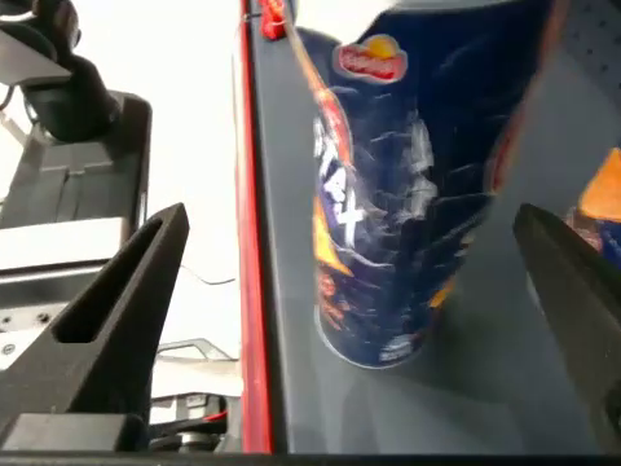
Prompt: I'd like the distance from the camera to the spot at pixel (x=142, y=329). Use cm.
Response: about 9.7 cm

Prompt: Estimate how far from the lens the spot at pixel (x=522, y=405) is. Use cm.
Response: about 21.2 cm

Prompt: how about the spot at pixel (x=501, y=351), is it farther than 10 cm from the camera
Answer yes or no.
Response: yes

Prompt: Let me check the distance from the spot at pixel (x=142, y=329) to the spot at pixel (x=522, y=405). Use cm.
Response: about 19.7 cm

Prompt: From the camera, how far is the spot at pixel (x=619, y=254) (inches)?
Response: about 7.0 in

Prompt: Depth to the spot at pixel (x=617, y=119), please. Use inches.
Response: about 12.6 in

